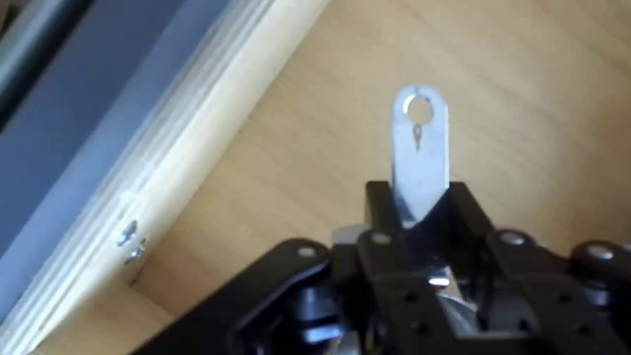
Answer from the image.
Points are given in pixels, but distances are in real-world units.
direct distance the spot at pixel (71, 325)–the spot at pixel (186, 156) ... 71 millimeters
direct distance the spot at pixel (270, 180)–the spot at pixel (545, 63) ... 142 millimeters
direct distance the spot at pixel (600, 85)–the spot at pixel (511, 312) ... 184 millimeters
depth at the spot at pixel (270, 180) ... 244 millimeters
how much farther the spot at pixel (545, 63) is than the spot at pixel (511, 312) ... 138 millimeters
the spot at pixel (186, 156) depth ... 179 millimeters
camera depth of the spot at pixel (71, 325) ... 182 millimeters
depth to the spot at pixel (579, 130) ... 247 millimeters
